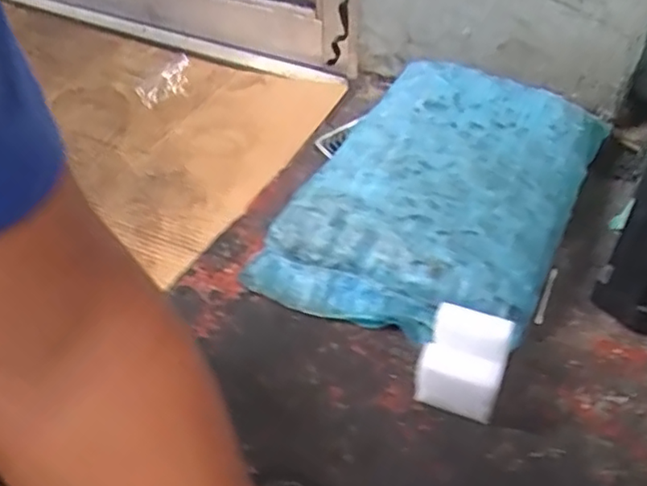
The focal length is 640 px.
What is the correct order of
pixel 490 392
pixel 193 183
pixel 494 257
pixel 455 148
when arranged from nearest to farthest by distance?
pixel 490 392, pixel 494 257, pixel 455 148, pixel 193 183

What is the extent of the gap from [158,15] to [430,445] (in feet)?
2.99

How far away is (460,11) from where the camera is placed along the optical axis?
801 mm

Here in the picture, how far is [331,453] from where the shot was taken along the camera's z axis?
20.73 inches

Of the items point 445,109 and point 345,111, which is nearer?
point 445,109

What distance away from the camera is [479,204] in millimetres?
636

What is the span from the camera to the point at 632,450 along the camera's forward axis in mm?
519

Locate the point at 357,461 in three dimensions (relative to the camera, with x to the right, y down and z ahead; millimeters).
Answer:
(28, 178, 521)

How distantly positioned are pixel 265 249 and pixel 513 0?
447 mm

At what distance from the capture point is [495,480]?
19.91 inches

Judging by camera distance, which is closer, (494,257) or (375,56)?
(494,257)

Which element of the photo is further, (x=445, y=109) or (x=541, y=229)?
(x=445, y=109)

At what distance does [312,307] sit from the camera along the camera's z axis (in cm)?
63.9

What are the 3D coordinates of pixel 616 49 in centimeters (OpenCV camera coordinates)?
(34.7, -22.9, 75.9)

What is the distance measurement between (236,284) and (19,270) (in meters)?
0.42

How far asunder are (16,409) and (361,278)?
1.344ft

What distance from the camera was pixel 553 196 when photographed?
0.66m

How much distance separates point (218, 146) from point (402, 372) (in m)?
0.49

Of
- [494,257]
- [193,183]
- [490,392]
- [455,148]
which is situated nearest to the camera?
[490,392]

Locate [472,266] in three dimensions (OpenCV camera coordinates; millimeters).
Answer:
(140, 22, 599)

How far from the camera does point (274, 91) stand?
1035 mm

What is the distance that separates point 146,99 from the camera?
1.01 m

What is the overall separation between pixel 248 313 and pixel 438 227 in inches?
8.03
